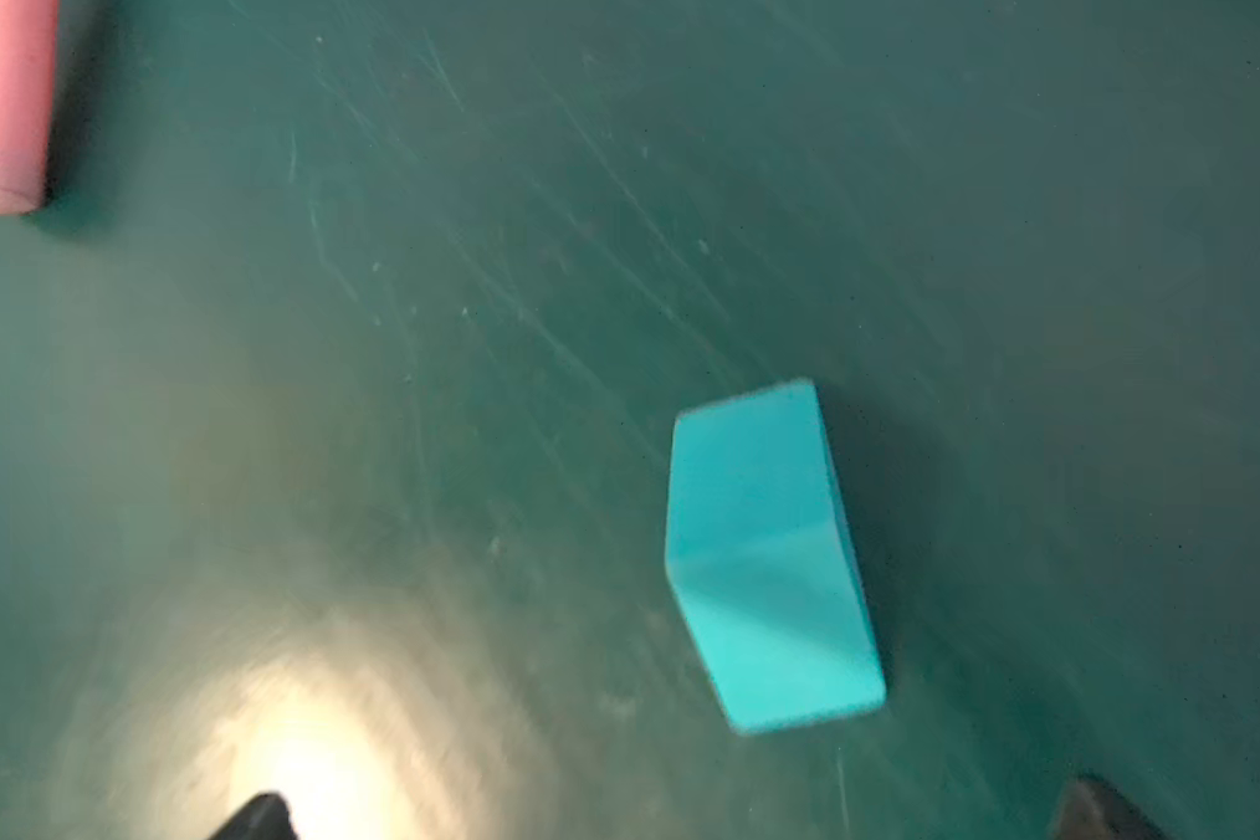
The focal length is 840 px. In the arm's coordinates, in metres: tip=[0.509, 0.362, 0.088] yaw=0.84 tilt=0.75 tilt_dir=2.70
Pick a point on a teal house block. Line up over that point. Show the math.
Teal house block: pixel (758, 547)
Spot straight below the gripper: (739, 725)
Offset right in the picture ≈ 0.010 m
Offset up in the picture ≈ 0.031 m
Picture right, in the arm's axes = (cos(yaw), sin(yaw)) = (cos(0.84), sin(0.84)) = (0.667, 0.745)
Picture up, in the arm's axes = (-sin(yaw), cos(yaw)) = (-0.745, 0.667)
Move = offset right × picture right + offset up × picture up = 0.010 × (0.667, 0.745) + 0.031 × (-0.745, 0.667) = (-0.016, 0.028) m
Target = tip + move = (0.509, 0.362) + (-0.016, 0.028) = (0.493, 0.390) m
Distance to move = √((-0.016)² + 0.028²) = 0.032 m
Lined up to begin with (within 0.02 m)? 0.032 ≥ 0.02, so no
